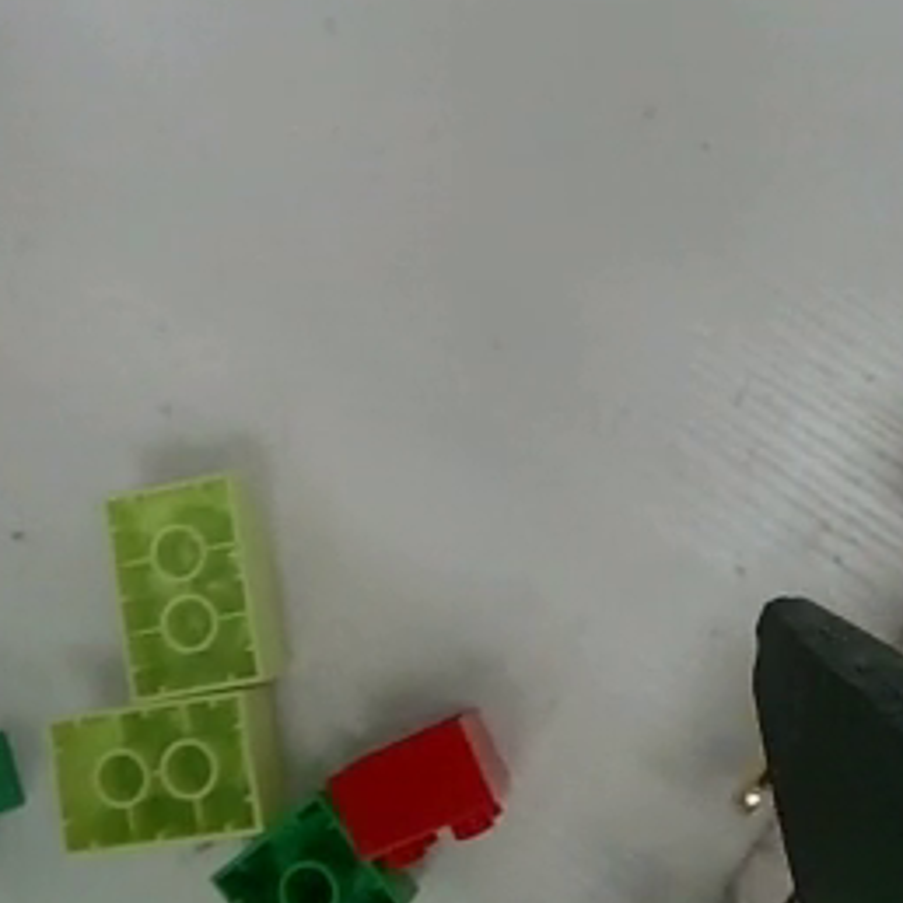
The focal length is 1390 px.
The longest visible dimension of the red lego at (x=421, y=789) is 1.4 in.
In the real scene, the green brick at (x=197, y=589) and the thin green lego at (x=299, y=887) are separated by 2.7 in, point to point.
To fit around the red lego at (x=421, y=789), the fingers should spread 0.8 in.
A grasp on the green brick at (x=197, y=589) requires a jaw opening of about 1.4 in.
